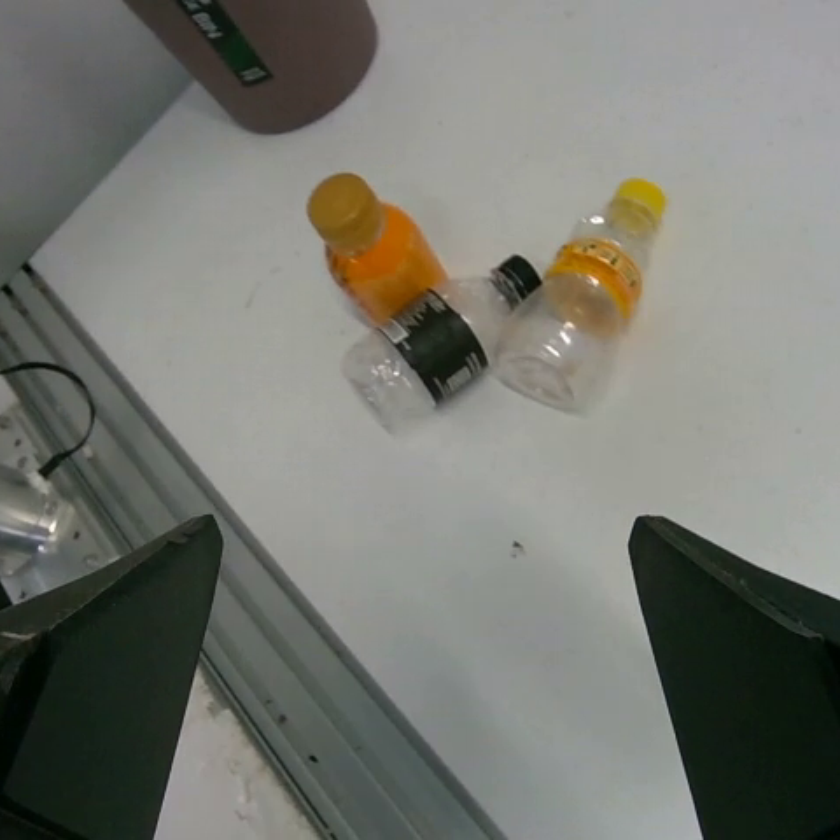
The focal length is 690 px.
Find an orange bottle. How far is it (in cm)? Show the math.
Location: (382, 261)
Endpoints: (326, 181), (410, 301)
Apparent size = √((410 - 326)² + (301 - 181)²) = 146 px
Real size ≈ 8.8 cm
Depth = focal length × real size / apparent size = 690 × 8.8 / 146 = 41.6 cm
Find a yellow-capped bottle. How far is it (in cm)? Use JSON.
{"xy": [557, 342], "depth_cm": 38.9}
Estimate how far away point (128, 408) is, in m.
0.554
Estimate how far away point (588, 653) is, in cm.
37.0
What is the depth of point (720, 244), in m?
0.425
